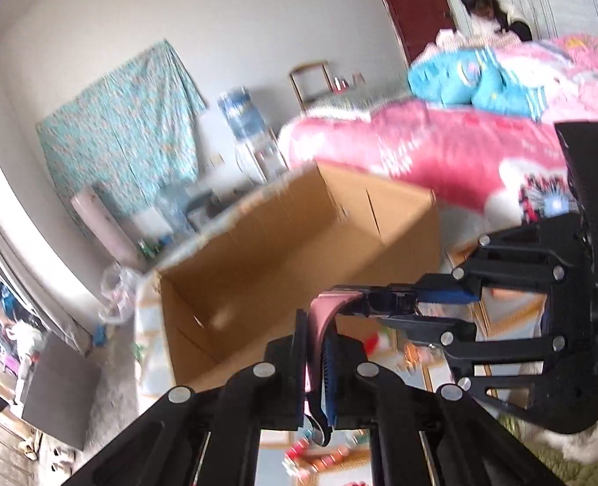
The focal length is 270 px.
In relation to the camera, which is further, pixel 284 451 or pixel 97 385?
pixel 97 385

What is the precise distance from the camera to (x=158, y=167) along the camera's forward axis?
182.8 centimetres

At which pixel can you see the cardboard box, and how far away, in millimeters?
(265, 260), 416 millimeters

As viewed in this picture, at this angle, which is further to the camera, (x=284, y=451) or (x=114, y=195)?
(x=114, y=195)

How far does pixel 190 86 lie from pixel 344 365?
7.301ft

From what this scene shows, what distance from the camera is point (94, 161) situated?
5.065ft

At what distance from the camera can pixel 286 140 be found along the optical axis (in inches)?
37.70

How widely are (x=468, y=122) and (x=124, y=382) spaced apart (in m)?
1.69

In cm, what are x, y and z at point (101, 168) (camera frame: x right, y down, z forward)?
(-150.7, -57.6, 159.1)

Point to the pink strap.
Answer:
(325, 309)

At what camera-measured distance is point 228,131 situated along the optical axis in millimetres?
2006

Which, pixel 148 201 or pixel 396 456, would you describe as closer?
pixel 396 456

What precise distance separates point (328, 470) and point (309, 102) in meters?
2.37

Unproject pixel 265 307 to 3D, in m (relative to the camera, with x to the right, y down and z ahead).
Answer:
(-0.048, 0.089, 0.365)

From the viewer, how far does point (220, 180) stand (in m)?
2.13

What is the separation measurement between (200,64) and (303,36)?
949 millimetres

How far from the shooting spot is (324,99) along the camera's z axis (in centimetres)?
89.7

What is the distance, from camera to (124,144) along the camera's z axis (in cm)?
163.0

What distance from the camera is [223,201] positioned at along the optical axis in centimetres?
213.6
